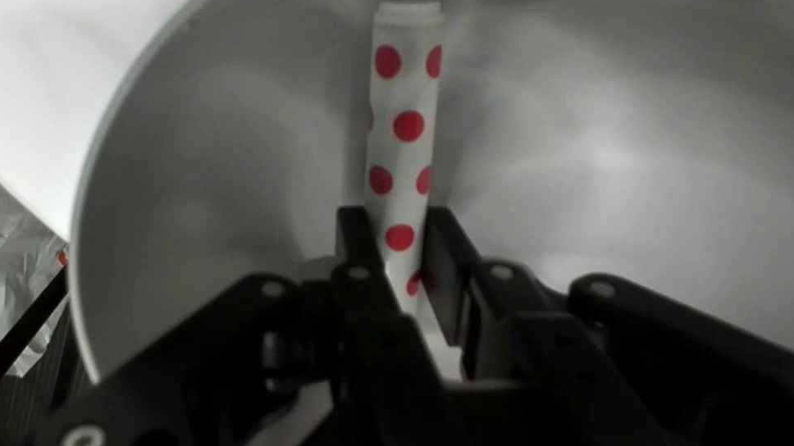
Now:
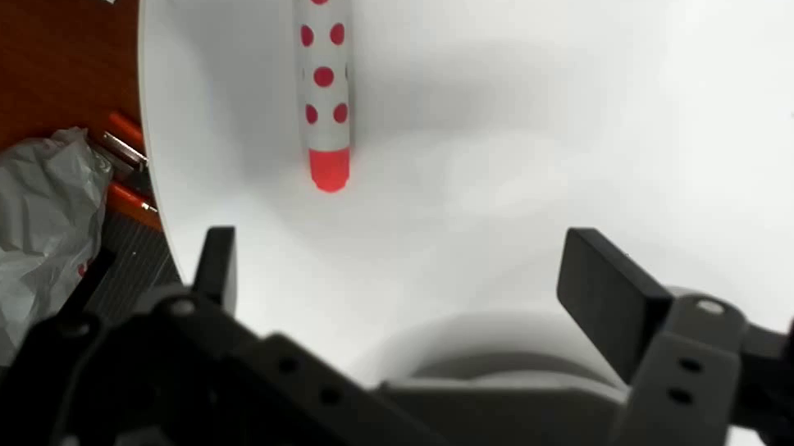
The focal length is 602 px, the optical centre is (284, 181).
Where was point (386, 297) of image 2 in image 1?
out of view
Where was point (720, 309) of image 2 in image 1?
on the gripper
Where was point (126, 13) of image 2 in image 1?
out of view
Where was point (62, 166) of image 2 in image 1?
hidden
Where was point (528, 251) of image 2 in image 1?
out of view
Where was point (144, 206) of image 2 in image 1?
hidden
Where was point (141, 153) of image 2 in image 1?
hidden
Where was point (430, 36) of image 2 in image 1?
out of view
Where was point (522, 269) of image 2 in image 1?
out of view
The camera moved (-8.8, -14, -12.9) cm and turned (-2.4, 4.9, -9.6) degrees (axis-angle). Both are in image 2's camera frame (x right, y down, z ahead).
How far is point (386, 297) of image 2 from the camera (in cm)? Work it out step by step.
Match in image 1: out of view, so can't triangulate
Estimated depth ≈ 28.3 cm
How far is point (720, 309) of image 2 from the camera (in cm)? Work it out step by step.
Match in image 1: it moves with the camera, so can't triangulate
Estimated depth ≈ 11.5 cm
